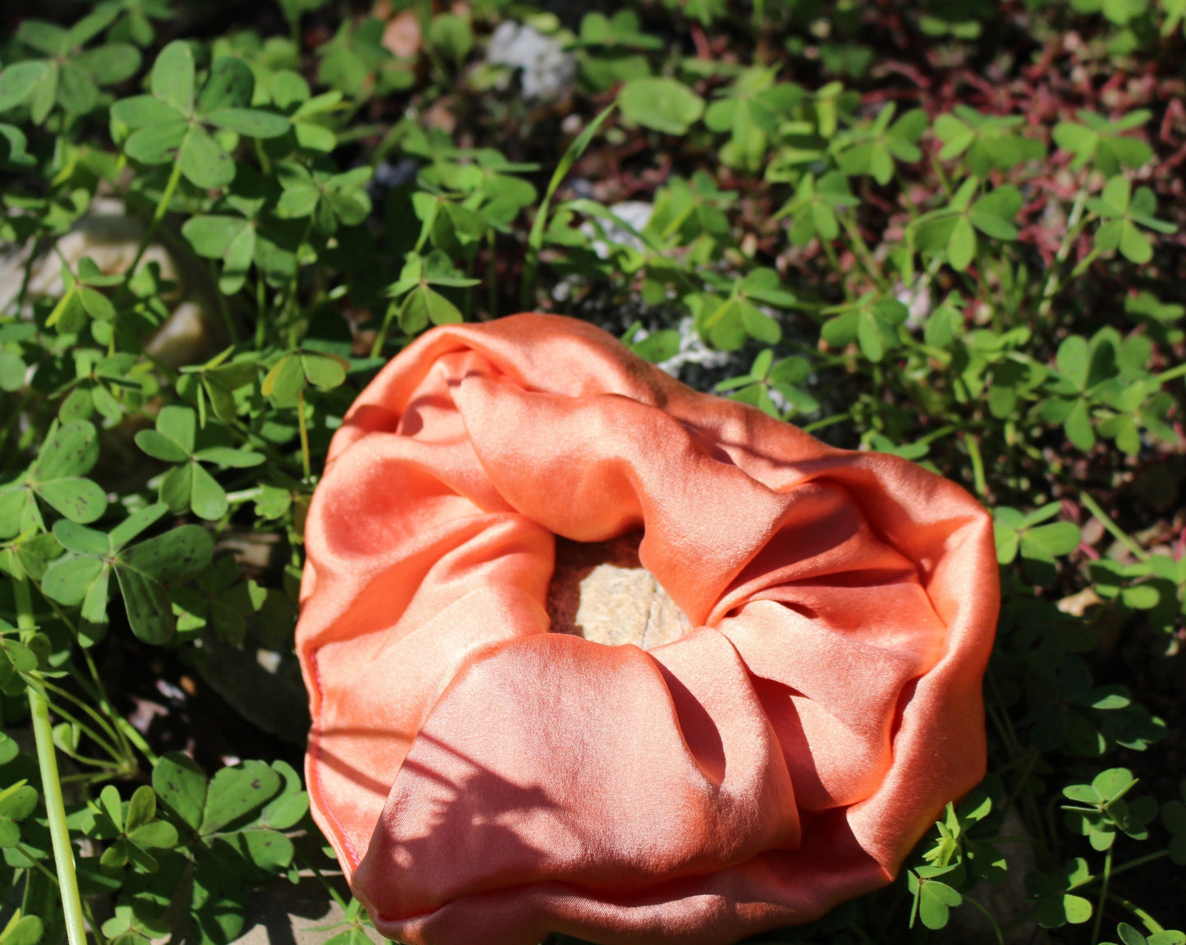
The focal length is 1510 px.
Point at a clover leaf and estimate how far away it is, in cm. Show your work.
Pixel: (194, 116)
Edges: (114, 119), (287, 119)
Span in pixels = 287 - 114 = 173 px
Real span ≈ 3.1 cm
Distance from the camera = focal length * real span / span in pixels = 1510 * 3.1 / 173 = 27.1 cm
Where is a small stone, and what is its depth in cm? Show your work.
Pixel: (533, 59)
Edges: (495, 29), (570, 88)
Span in pixels = sqrt((570 - 495)^2 + (88 - 29)^2) = 95 px
Real span ≈ 2.2 cm
Distance from the camera = focal length * real span / span in pixels = 1510 * 2.2 / 95 = 35.0 cm
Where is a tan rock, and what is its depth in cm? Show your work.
Pixel: (611, 597)
Edges: (556, 567), (684, 633)
Span in pixels = sqrt((684 - 556)^2 + (633 - 567)^2) = 144 px
Real span ≈ 2.3 cm
Distance from the camera = focal length * real span / span in pixels = 1510 * 2.3 / 144 = 24.1 cm
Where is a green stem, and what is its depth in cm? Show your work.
Pixel: (546, 208)
Edges: (519, 307), (615, 103)
Span in pixels = sqrt((615 - 519)^2 + (307 - 103)^2) = 225 px
Real span ≈ 4.3 cm
Distance from the camera = focal length * real span / span in pixels = 1510 * 4.3 / 225 = 28.9 cm
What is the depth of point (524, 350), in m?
0.24
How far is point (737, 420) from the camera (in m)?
0.23
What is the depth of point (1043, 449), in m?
0.30
